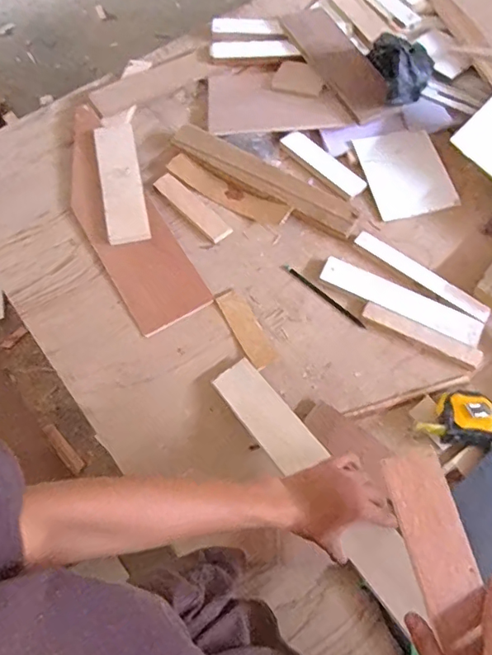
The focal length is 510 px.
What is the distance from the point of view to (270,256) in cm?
87.5

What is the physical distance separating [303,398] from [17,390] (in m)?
1.19

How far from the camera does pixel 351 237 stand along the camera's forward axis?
875 mm

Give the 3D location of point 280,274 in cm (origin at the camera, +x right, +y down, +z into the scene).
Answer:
(5.9, -9.1, 86.7)

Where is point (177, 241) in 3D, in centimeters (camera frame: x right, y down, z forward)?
(-12.0, -15.1, 88.3)

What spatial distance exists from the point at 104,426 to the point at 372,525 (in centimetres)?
40.5

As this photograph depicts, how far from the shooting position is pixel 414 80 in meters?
0.90

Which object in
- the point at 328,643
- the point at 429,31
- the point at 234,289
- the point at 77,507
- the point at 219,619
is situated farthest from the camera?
the point at 429,31

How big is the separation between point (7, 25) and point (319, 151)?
2046mm

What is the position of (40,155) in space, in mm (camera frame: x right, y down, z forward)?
(-388, -325, 956)

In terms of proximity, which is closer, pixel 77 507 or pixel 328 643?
pixel 77 507

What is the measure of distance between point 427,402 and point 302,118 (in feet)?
1.91

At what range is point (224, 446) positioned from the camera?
0.73 meters

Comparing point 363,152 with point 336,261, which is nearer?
point 336,261

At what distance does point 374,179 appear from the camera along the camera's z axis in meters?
0.93

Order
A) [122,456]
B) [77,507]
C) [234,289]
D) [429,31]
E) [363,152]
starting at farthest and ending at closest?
[429,31] → [363,152] → [234,289] → [122,456] → [77,507]

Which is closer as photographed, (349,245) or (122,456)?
(122,456)

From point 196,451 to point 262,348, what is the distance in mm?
187

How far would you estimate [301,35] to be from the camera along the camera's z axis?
104.5cm

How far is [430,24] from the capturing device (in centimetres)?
107.0

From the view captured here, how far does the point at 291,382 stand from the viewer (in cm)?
76.6

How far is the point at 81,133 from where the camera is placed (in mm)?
959

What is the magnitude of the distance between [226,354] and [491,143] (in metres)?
0.58
